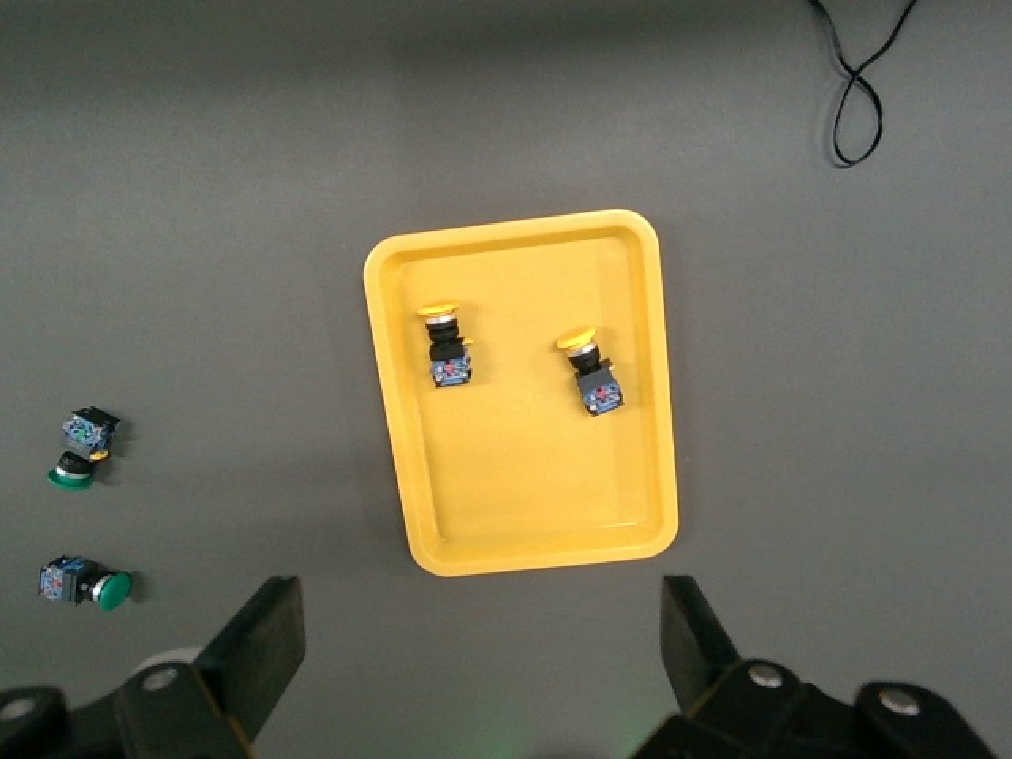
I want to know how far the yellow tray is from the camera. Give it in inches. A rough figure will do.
approximately 24 inches

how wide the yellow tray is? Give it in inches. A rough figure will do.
approximately 10 inches

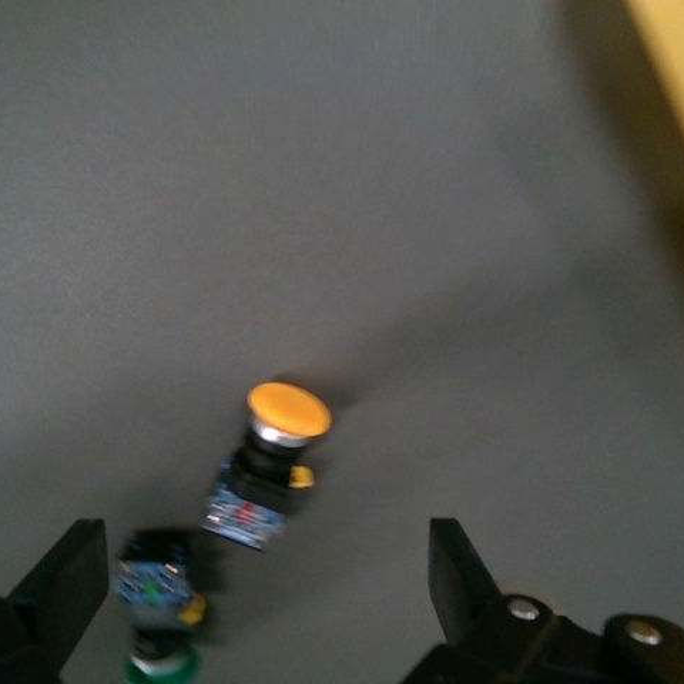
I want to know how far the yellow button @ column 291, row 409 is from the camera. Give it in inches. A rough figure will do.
approximately 10 inches

